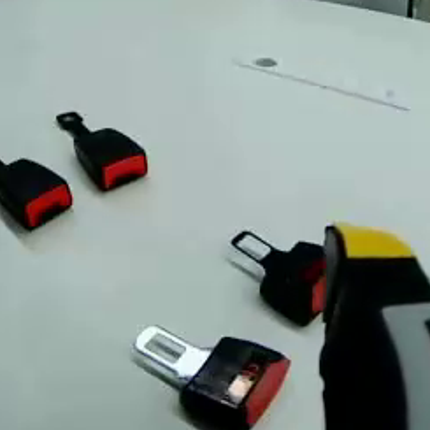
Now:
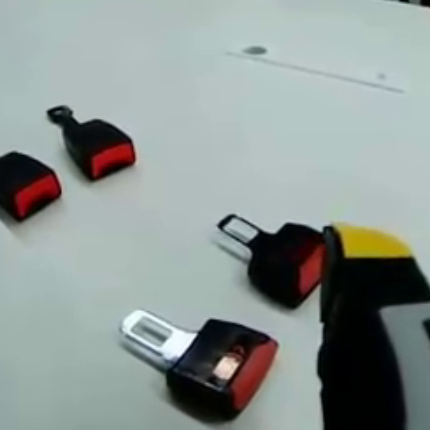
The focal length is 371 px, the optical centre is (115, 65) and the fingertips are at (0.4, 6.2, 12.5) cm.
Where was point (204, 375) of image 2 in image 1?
[219, 393]
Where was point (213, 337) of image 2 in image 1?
[227, 355]
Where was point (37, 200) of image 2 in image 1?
[48, 210]
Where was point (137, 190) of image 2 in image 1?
[150, 202]
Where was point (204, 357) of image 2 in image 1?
[219, 374]
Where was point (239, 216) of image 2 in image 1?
[253, 233]
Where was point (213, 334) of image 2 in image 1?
[227, 351]
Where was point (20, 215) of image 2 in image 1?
[30, 224]
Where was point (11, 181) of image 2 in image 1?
[21, 190]
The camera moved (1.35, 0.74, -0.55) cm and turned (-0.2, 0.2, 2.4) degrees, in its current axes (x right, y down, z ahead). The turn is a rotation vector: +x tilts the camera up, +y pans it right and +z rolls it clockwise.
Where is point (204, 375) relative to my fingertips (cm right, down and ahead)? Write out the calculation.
Match in image 1: (219, 393)
Lens distortion: too large to triangulate
Depth by eye: about 12.8 cm
Right of the camera: about 4.3 cm
Down from the camera: about 15.0 cm
From the fingertips = (right, down, depth) - fingertips = (4.3, 15.0, 12.8) - (0.4, 6.2, 12.5) = (3.9, 8.8, 0.3) cm
Between the fingers? no
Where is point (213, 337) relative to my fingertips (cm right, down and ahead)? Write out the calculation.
Match in image 1: (227, 355)
Lens distortion: too large to triangulate
Depth by eye: about 14.9 cm
Right of the camera: about 5.1 cm
Down from the camera: about 14.1 cm
From the fingertips = (right, down, depth) - fingertips = (5.1, 14.1, 14.9) - (0.4, 6.2, 12.5) = (4.7, 7.9, 2.4) cm
Between the fingers? no
